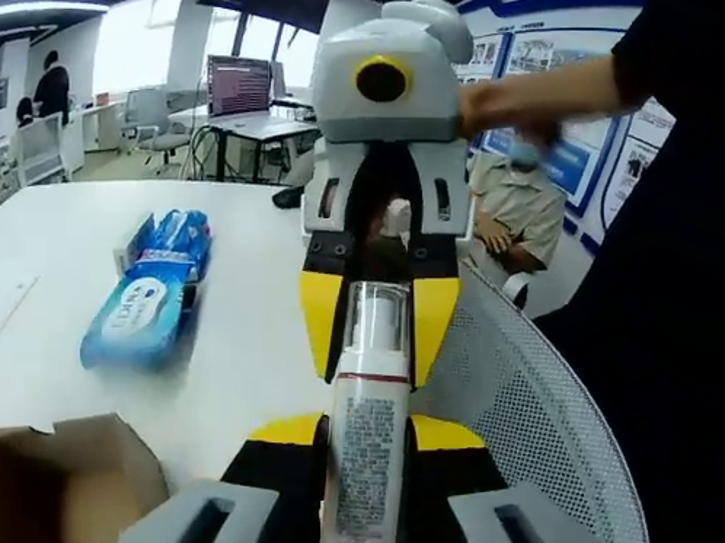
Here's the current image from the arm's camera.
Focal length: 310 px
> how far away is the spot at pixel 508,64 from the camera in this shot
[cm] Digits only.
180.3
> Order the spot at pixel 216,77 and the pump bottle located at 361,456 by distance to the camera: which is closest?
pump bottle located at 361,456
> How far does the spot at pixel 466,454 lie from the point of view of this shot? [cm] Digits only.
7.4
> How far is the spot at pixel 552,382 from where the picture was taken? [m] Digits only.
0.194
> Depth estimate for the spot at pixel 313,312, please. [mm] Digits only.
130
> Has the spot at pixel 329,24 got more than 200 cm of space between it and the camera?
yes
